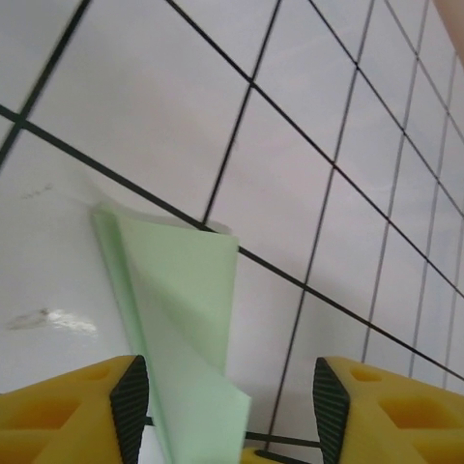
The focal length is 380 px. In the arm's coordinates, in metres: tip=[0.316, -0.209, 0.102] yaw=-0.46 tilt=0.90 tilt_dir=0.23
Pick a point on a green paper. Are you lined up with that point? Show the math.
Green paper: pixel (172, 275)
Spot straight below the gripper: (76, 324)
Offset right in the picture ≈ 0.048 m
Offset up in the picture ≈ 0.020 m
Picture right, in the arm's axes = (cos(yaw), sin(yaw)) = (cos(-0.46), sin(-0.46)) = (0.896, -0.444)
Picture up, in the arm's axes = (-sin(yaw), cos(yaw)) = (0.444, 0.896)
Move = offset right × picture right + offset up × picture up = 0.048 × (0.896, -0.444) + 0.020 × (0.444, 0.896) = (0.052, -0.003) m
Target = tip + move = (0.316, -0.209) + (0.052, -0.003) = (0.368, -0.212) m
Length of the move = √(0.052² + (-0.003)²) = 0.052 m
Lined up (within 0.02 m)? 0.052 ≥ 0.02, so no
